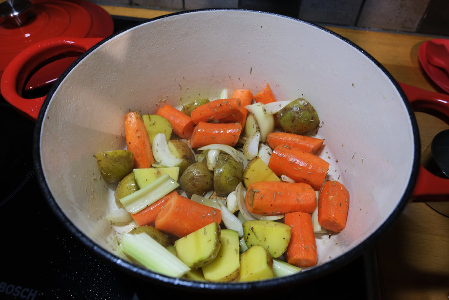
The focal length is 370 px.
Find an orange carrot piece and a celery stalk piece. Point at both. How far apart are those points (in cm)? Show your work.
Orange carrot piece: at (279, 197), depth ~ 30.4 cm
Celery stalk piece: at (153, 255), depth ~ 25.4 cm
Gap across the image ~ 9.9 cm
Depth gap = 30.4 - 25.4 = 5.0 cm
Distance = sqrt(gap across the image**2 + depth gap**2) = sqrt(9.9**2 + 5.0**2) = 11.1 cm
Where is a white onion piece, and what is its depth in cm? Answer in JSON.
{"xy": [227, 150], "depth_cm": 33.7}
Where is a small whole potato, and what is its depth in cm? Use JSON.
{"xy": [298, 117], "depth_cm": 35.3}
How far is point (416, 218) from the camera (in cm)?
32.3
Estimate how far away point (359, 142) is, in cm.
33.1
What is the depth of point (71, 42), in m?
0.319
